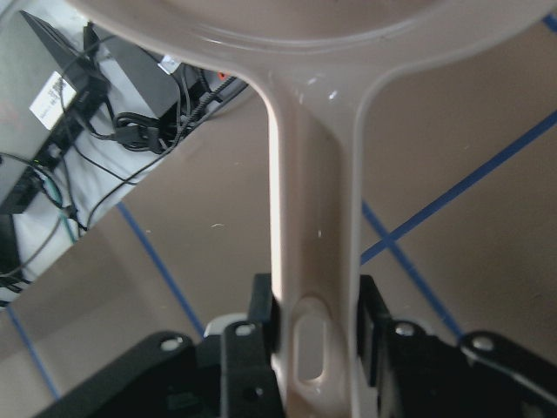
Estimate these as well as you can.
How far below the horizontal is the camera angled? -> 70 degrees
